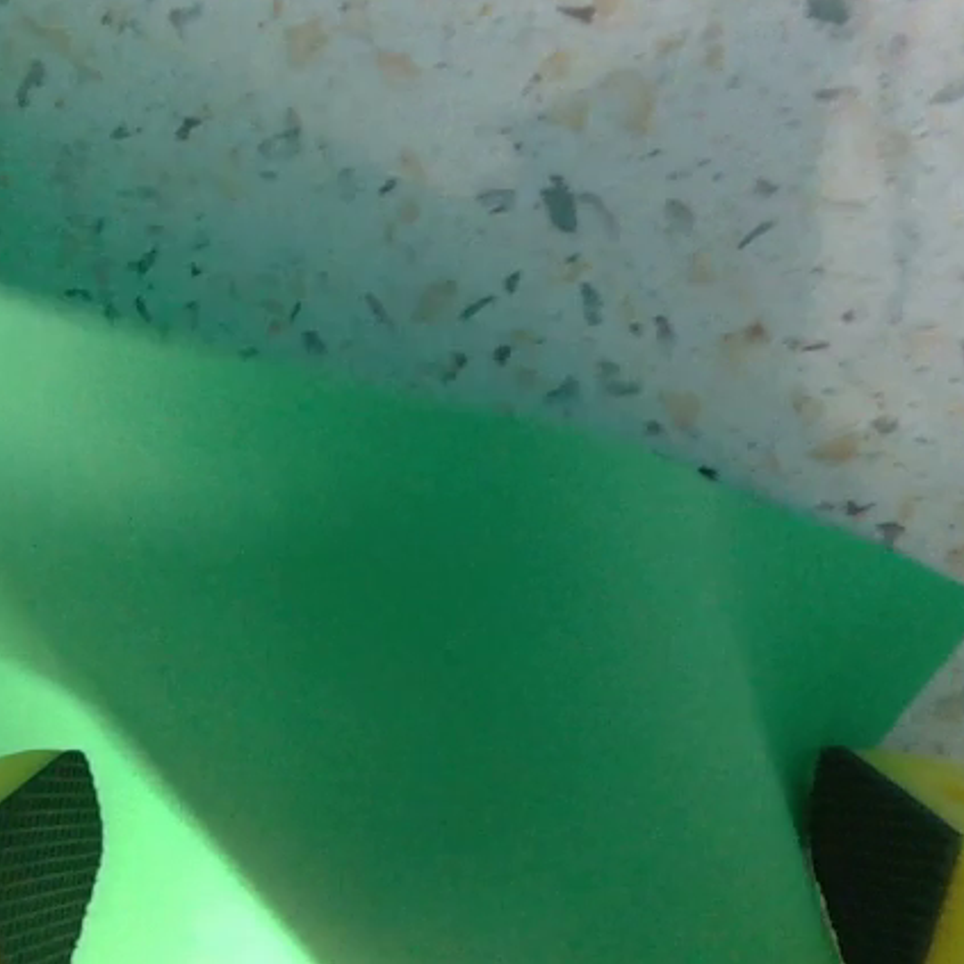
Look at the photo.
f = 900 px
- Determine the displacement, expressed in the gripper frame, that brings the fingertips to the sheet near <461, 730>. Use cm.
- 0.1 cm right, then 0.4 cm up, then 0.5 cm forward
